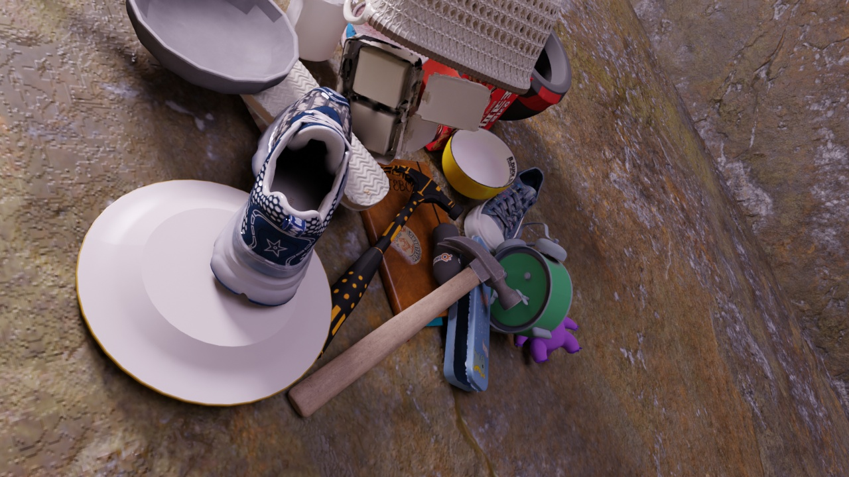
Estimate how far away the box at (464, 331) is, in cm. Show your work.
Edges: (481, 284), (477, 392)
Physical span across the view ≈ 14.1 cm
Span in pixels = sqrt((481 - 477)^2 + (392 - 284)^2) = 108 px
Focal length ≈ 610 px
Depth = focal length * physical span / span in pixels = 610 * 14.1 / 108 = 79.6 cm
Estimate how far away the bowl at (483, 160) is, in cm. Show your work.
Edges: (441, 164), (516, 164)
Physical span across the view ≈ 11.6 cm
Span in pixels = 516 - 441 = 75 px
Depth = focal length * physical span / span in pixels = 610 * 11.6 / 75 = 94.3 cm
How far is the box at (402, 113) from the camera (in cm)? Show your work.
Edges: (339, 92), (489, 92)
Physical span across the view ≈ 19.1 cm
Span in pixels = 489 - 339 = 150 px
Depth = focal length * physical span / span in pixels = 610 * 19.1 / 150 = 77.7 cm
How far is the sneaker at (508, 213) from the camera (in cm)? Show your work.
Edges: (464, 234), (543, 173)
Physical span across the view ≈ 15.9 cm
Span in pixels = sqrt((543 - 464)^2 + (234 - 173)^2) = 100 px
Depth = focal length * physical span / span in pixels = 610 * 15.9 / 100 = 97.0 cm
